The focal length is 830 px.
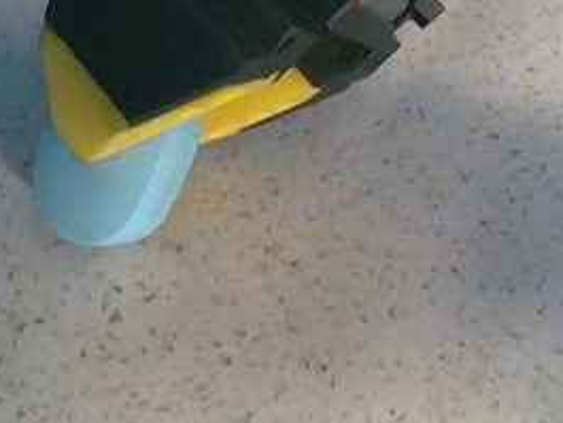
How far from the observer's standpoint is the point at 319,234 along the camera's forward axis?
0.882ft

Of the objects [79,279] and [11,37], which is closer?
[79,279]

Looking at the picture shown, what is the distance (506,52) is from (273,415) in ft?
0.671

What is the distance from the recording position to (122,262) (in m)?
0.251

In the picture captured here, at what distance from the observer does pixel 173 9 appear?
189 millimetres

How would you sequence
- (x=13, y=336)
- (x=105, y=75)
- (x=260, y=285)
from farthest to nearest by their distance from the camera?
1. (x=260, y=285)
2. (x=13, y=336)
3. (x=105, y=75)

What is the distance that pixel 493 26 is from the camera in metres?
0.366

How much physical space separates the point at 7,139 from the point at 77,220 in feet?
0.193

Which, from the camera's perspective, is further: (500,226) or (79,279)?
(500,226)

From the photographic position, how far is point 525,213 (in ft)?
0.946

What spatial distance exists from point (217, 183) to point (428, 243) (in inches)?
2.85

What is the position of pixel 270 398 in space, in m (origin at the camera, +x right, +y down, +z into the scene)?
(-0.003, 0.051, 0.226)

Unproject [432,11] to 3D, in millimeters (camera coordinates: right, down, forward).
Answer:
(44, -58, 242)

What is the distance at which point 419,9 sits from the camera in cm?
23.4

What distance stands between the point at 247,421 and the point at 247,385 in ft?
0.036

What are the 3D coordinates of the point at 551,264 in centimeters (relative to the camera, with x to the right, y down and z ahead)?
(8.8, 1.7, 27.3)

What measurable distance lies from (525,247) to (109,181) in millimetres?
138

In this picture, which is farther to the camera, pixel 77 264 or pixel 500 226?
pixel 500 226

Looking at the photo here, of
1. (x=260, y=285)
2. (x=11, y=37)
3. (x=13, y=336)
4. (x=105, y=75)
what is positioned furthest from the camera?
(x=11, y=37)

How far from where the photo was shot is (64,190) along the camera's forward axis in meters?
0.240

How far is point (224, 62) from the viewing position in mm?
186

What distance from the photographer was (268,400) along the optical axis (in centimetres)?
22.6

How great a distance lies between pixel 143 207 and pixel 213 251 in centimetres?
3.0
